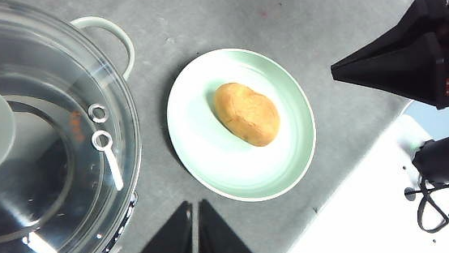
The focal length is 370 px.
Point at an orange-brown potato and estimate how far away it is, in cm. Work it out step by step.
Pixel: (248, 113)
Edges: (214, 96), (278, 131)
Size in the image = √((278 - 214)² + (131 - 96)²) = 73 px
Actual size ≈ 9.1 cm
Distance = focal length × actual size / size in the image = 370 × 9.1 / 73 = 46.1 cm
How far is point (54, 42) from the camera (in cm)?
31.8
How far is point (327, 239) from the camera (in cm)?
47.2
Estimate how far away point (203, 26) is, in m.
0.53
